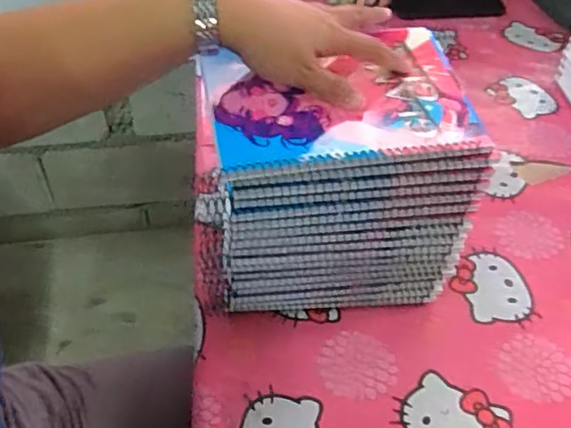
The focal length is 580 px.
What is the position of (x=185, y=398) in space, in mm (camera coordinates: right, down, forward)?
(-103, 185, 590)

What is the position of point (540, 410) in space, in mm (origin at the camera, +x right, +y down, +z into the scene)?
(215, 166, 516)

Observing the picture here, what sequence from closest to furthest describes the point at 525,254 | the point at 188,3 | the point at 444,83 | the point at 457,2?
the point at 188,3 < the point at 444,83 < the point at 525,254 < the point at 457,2

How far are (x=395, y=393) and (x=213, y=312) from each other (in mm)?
174

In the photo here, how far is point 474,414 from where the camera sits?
0.510 m

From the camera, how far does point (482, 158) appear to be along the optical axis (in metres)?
0.438

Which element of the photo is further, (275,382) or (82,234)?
(82,234)

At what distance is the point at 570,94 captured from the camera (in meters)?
0.753

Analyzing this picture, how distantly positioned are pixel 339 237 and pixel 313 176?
79mm

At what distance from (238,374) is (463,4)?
0.709 meters

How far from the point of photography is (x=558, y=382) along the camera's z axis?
533 millimetres

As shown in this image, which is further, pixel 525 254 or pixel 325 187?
pixel 525 254

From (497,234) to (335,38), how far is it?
308 millimetres

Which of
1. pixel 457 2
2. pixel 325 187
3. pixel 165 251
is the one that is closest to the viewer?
pixel 325 187

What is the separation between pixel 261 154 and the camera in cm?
41.1

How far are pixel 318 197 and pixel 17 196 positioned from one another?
1077mm

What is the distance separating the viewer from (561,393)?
20.74 inches

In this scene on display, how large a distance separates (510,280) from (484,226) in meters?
0.069

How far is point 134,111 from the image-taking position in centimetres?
120.5

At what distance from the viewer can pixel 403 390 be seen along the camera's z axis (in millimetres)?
516

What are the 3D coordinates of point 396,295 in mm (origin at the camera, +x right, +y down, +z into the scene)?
(102, 75, 555)

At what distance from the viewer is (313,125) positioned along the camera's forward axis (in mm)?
436

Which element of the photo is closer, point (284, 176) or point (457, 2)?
point (284, 176)
